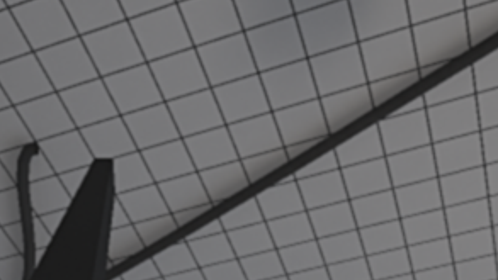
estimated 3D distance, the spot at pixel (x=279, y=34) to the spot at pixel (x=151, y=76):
51 mm
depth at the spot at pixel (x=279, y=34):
217 mm
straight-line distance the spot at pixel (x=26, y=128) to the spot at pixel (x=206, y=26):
87 mm
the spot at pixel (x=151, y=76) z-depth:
222 mm
